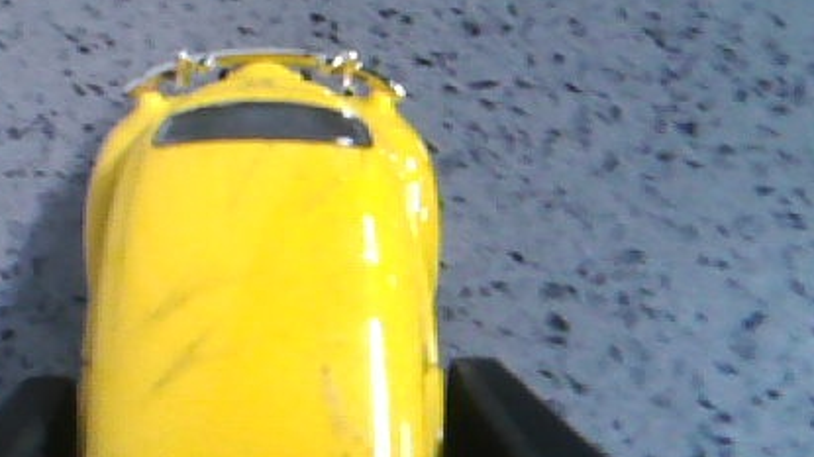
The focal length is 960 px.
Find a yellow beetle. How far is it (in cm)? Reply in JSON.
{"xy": [259, 393], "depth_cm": 9.1}
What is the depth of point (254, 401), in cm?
9.0
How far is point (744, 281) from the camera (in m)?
0.144
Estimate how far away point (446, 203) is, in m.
0.151
